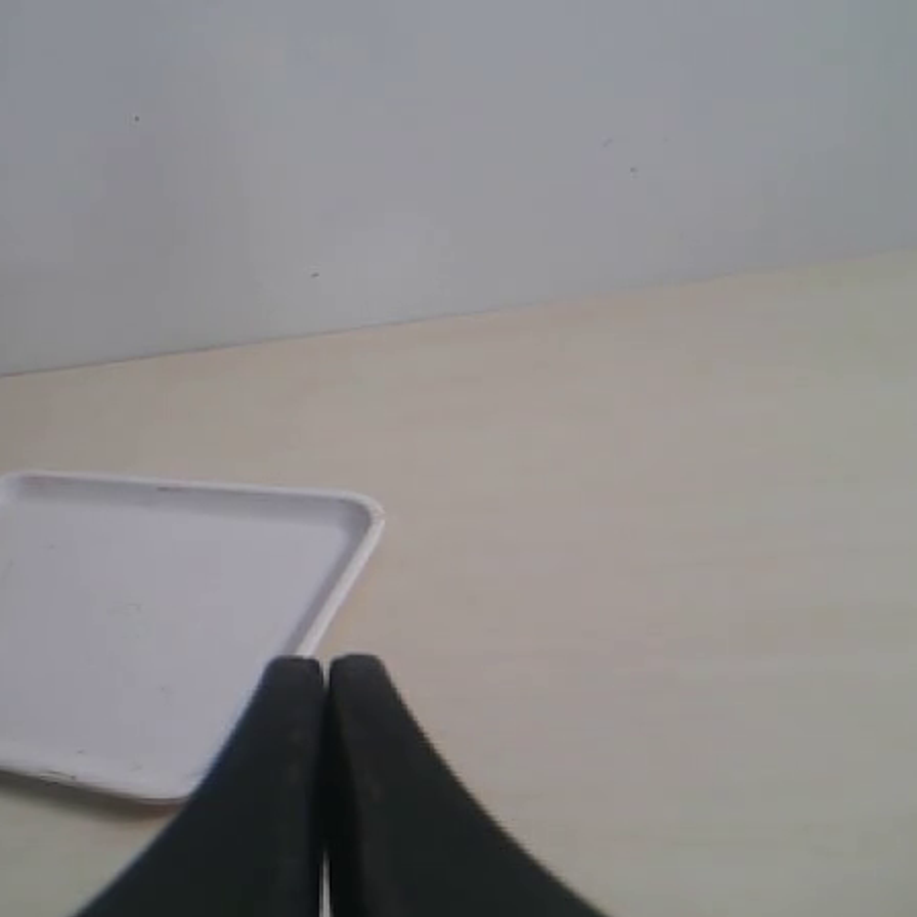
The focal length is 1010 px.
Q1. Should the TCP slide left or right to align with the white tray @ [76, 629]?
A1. left

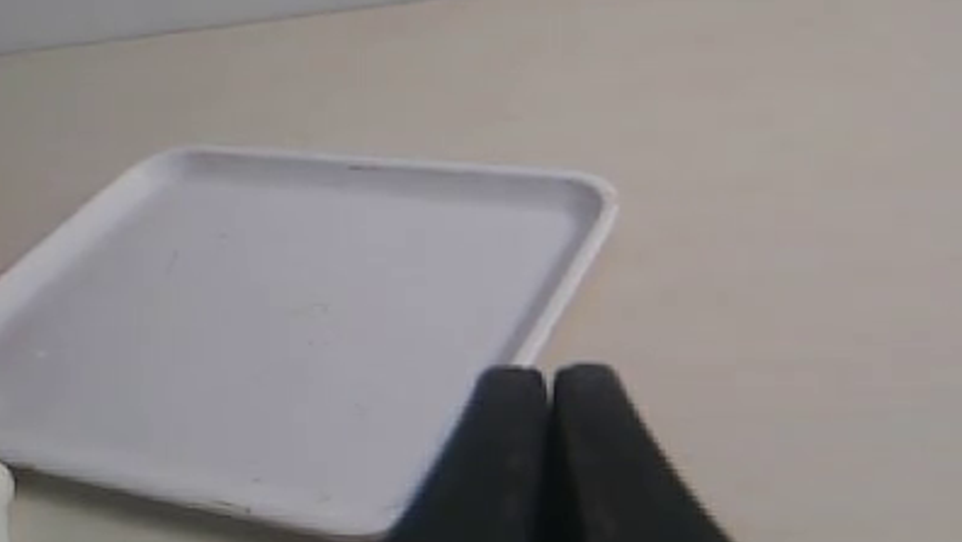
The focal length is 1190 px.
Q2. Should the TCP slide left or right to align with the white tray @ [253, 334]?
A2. left

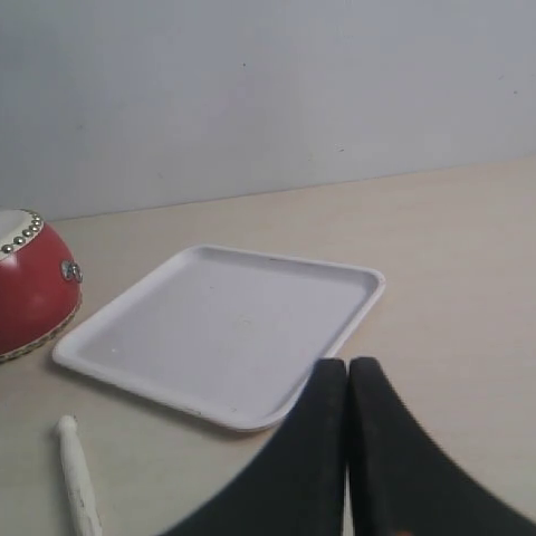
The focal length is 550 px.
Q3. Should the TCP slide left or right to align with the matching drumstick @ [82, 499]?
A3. left

